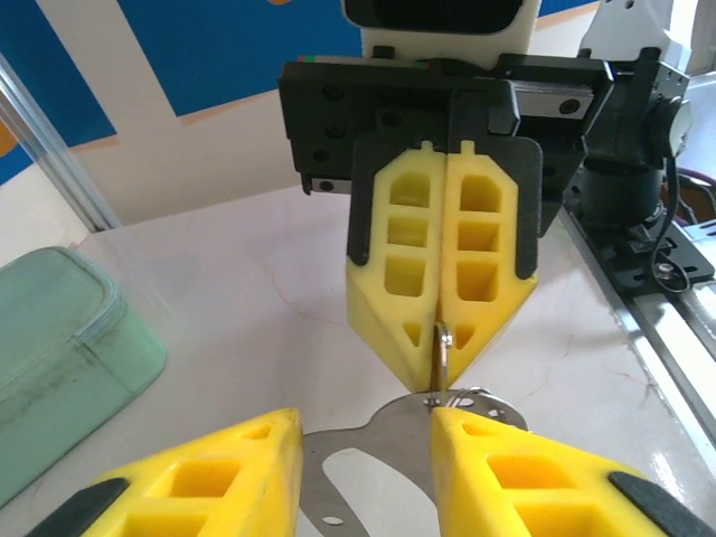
With 16 cm more along my pointing direction, would I still be short of the mint-green case located at (57, 358)? Reply YES or NO.
YES
Compared with the jaws, is the mint-green case located at (57, 358) on the left or the right? Tell me briefly.
Pretty sure it's left.
